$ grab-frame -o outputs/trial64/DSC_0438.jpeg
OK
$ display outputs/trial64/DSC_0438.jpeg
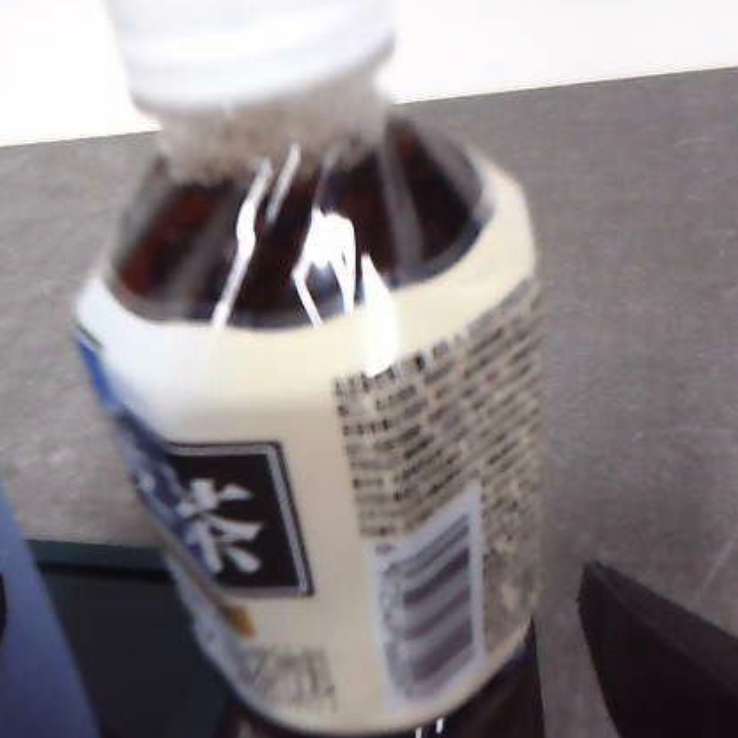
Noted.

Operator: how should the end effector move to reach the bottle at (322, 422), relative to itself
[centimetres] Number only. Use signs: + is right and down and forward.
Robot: (0.2, -4.3, -3.5)
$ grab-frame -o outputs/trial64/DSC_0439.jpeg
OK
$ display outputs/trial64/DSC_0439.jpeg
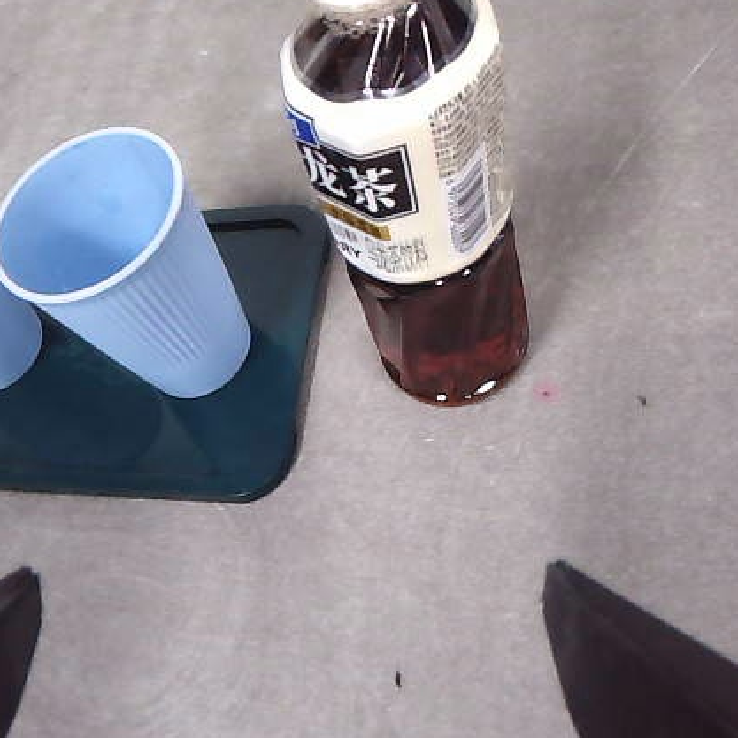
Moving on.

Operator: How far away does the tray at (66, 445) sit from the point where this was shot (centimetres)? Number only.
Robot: 39.3
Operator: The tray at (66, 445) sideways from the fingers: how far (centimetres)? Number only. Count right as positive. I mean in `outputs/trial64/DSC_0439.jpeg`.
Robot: -11.1
